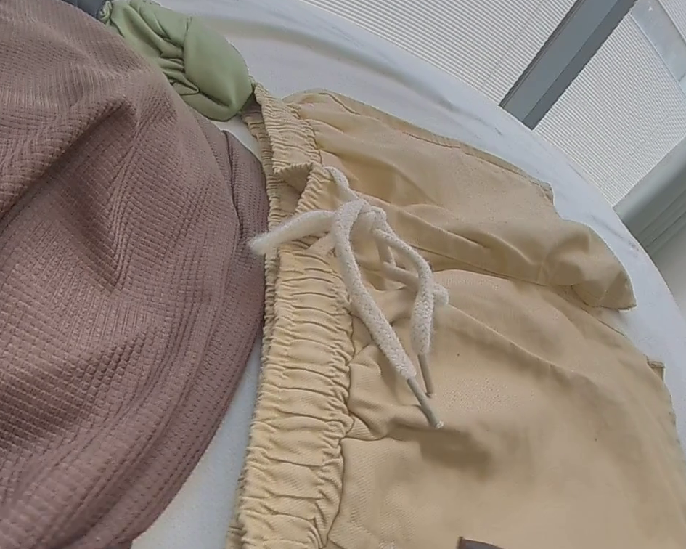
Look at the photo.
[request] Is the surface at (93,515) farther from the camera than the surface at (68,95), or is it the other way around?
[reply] The surface at (68,95).
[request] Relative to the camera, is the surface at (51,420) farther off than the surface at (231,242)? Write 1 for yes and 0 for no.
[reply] 0
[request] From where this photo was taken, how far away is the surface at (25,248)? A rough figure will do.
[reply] Approximately 0.09 meters.
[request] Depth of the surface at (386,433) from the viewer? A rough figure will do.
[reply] The depth is 0.13 meters.
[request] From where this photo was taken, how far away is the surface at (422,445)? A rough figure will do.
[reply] Around 0.14 meters.
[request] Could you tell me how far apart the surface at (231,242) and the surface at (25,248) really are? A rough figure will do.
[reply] About 0.08 meters apart.
